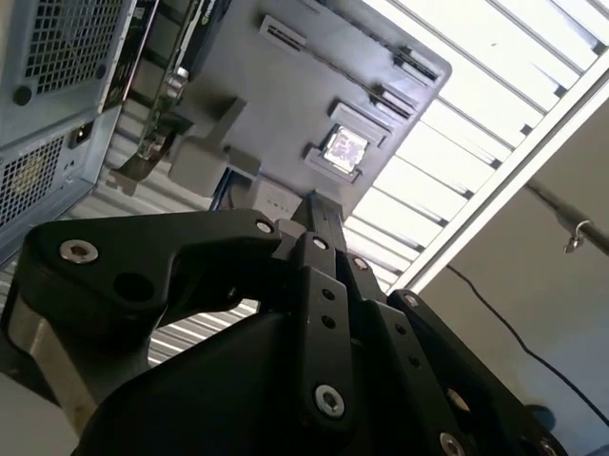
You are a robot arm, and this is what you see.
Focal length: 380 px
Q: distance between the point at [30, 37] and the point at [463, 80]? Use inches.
Close to 12.4 inches.
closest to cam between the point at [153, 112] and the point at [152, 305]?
The point at [152, 305] is closer to the camera.
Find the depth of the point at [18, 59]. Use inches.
Roughly 6.9 inches.
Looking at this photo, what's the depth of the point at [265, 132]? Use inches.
13.7 inches or so.
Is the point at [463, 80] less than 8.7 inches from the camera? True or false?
false
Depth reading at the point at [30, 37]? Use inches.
Estimated at 6.9 inches.
